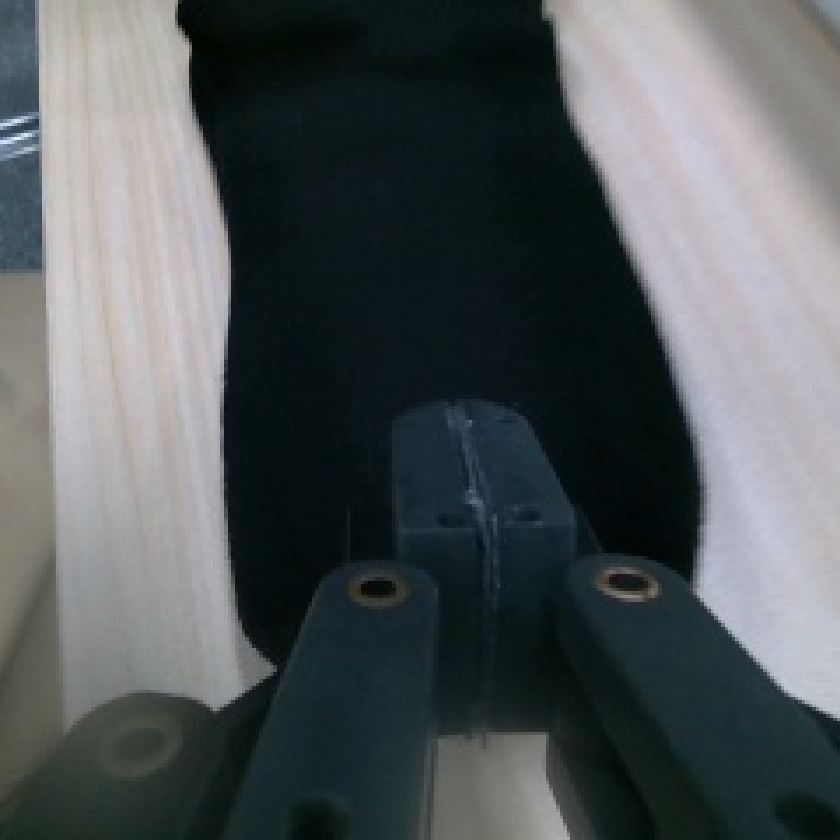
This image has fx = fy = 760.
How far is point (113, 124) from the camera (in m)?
0.198
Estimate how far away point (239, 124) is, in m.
0.183
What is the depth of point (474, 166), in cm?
17.2
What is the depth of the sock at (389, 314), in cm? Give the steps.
True size ≈ 8.4 cm
Edges: (230, 330), (638, 291)
Apparent size = sqrt((638 - 230)^2 + (330 - 291)^2) = 410 px
Distance = focal length * true size / apparent size = 760 * 8.4 / 410 = 15.6 cm
